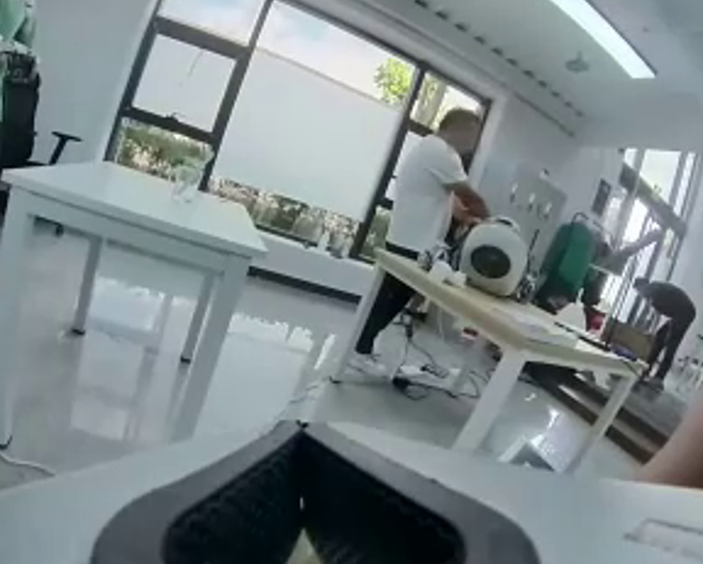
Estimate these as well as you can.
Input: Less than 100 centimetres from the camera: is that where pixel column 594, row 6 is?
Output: No
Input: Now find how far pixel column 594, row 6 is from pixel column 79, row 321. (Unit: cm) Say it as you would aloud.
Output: Three hundred seventeen centimetres
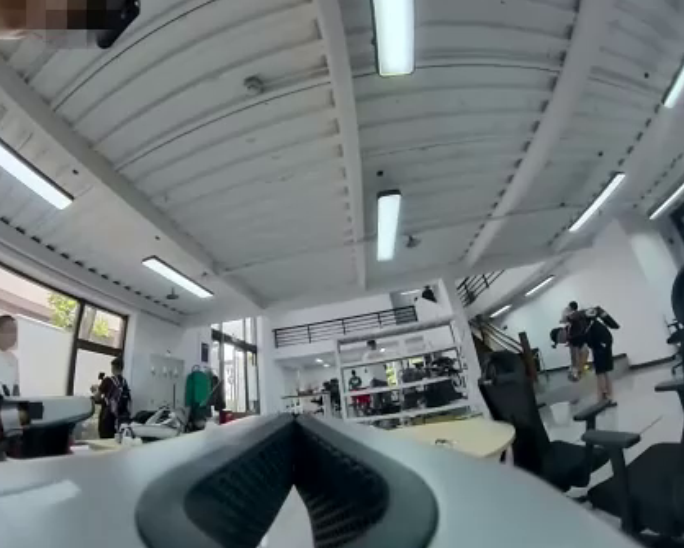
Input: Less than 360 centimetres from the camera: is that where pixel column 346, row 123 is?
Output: Yes
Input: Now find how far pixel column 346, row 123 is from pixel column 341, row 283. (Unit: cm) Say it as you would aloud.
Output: Three hundred nine centimetres
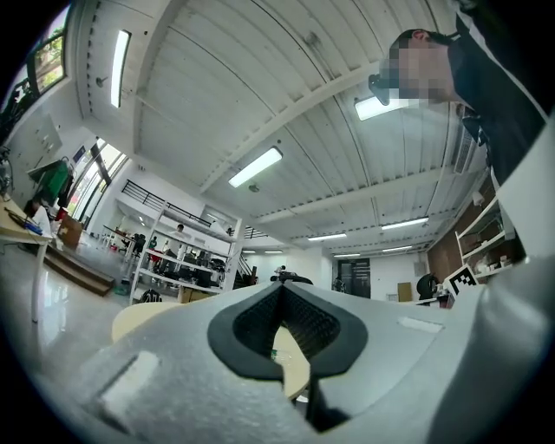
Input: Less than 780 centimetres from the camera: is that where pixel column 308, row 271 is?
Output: Yes
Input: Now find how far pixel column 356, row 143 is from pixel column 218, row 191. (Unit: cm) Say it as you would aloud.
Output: Three hundred thirteen centimetres
